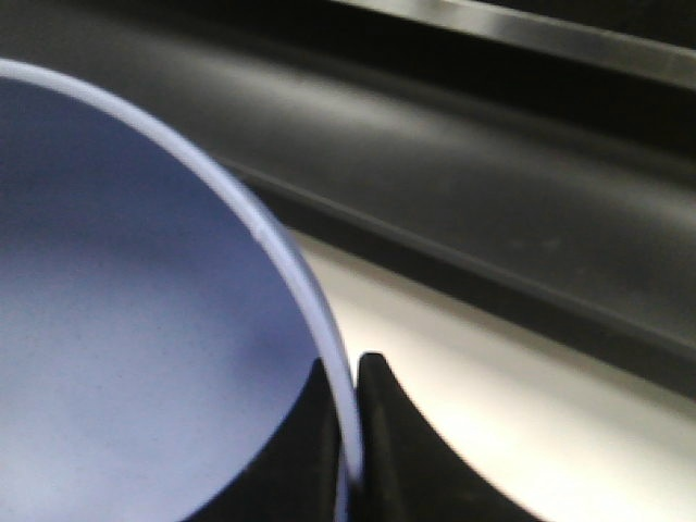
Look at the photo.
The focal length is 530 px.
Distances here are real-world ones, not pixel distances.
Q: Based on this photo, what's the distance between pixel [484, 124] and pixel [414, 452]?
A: roughly 27.9 cm
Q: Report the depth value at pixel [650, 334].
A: roughly 26.5 cm
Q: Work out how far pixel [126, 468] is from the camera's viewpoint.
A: roughly 15.1 cm
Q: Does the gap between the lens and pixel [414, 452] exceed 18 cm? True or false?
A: false
